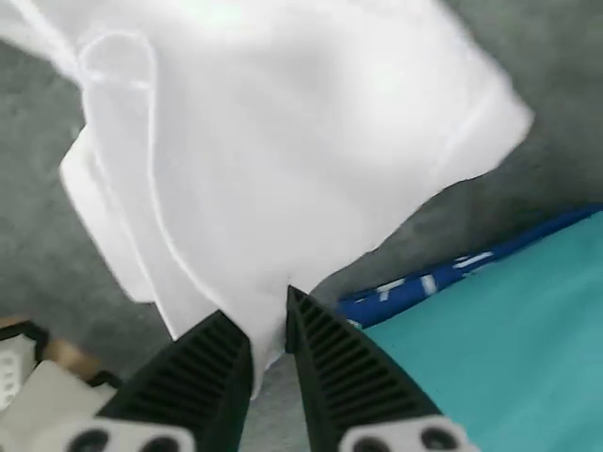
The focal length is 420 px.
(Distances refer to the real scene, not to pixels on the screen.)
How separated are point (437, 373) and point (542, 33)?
0.183 meters

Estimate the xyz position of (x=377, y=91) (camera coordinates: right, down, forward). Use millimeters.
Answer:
(32, -64, 203)

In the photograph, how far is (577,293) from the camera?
22.2cm

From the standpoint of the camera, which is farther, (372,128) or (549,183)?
(549,183)

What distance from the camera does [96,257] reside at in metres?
0.234

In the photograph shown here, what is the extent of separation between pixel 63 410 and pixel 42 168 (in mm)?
122

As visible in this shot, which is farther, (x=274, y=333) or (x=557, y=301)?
(x=557, y=301)

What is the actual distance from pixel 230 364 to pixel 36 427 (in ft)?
0.553

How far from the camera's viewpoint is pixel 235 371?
9.4 centimetres

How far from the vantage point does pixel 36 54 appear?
197mm

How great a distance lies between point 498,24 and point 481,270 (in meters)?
0.124

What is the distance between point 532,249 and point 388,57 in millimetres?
122

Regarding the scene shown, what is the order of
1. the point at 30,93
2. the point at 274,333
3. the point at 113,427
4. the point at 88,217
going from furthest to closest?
the point at 88,217 > the point at 30,93 > the point at 274,333 > the point at 113,427

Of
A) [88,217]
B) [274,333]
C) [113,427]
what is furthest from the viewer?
[88,217]

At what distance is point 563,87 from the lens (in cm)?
22.0

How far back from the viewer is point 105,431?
0.071 meters

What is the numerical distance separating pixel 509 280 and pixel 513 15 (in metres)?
0.132

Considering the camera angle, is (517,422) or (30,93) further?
(517,422)

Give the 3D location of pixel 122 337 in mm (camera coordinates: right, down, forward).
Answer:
(-111, 66, 253)

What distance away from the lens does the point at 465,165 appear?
0.221 metres

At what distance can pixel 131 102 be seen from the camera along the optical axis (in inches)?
7.73

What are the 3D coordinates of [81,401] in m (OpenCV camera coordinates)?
(-0.118, 0.090, 0.219)

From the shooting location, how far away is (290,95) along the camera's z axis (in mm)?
200
